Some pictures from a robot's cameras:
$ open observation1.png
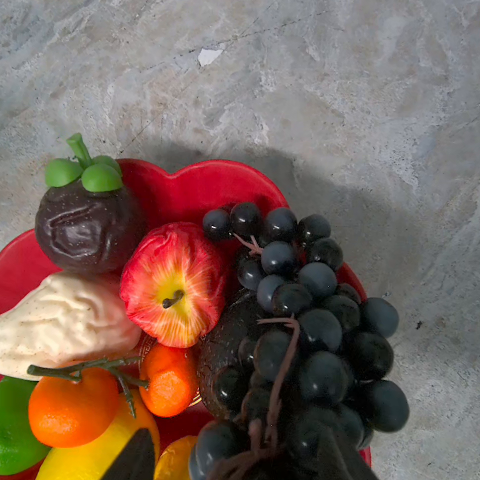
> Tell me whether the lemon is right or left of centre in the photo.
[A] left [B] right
[A] left
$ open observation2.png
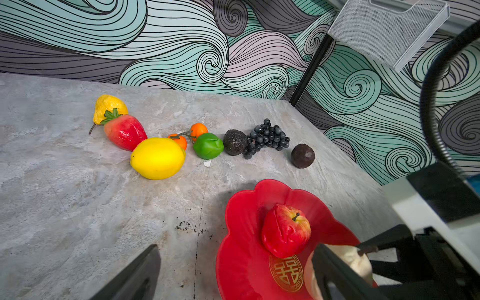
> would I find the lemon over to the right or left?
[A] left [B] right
[A] left
